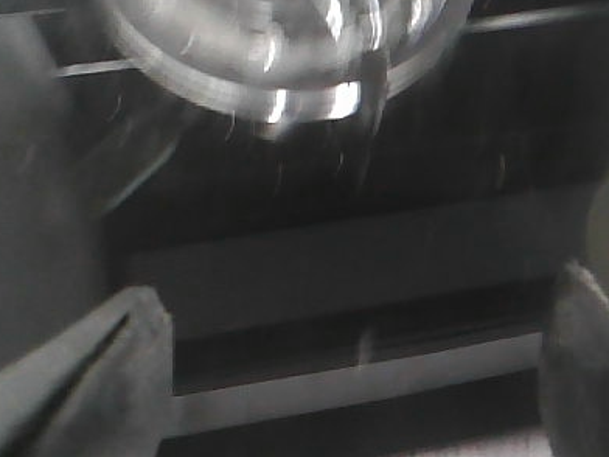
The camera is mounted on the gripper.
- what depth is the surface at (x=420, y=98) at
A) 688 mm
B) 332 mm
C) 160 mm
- B) 332 mm
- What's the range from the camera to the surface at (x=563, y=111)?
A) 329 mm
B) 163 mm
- A) 329 mm
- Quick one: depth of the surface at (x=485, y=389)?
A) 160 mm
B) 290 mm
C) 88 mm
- B) 290 mm
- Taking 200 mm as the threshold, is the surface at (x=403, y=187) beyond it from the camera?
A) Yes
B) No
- A) Yes
